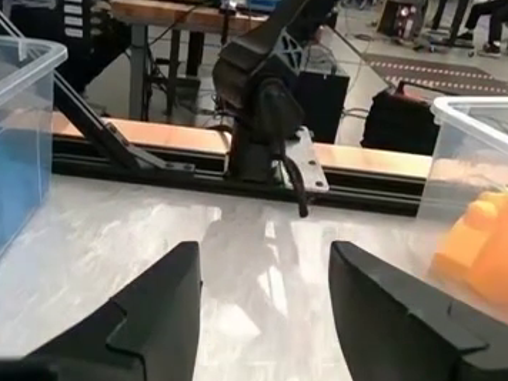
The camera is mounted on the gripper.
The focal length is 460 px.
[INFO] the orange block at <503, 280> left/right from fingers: right: 8.7 in
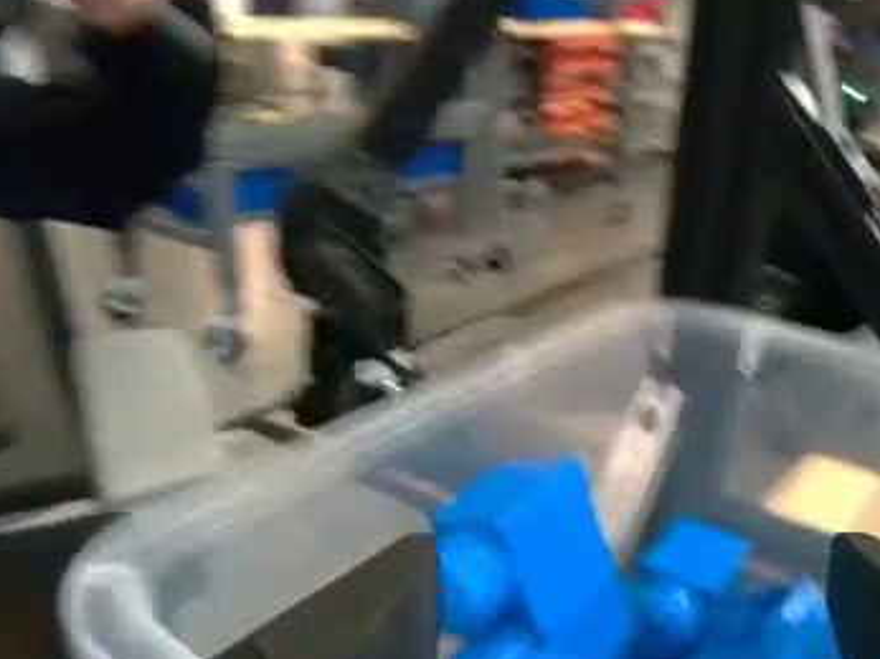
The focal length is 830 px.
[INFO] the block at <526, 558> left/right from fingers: left: 0.7 in
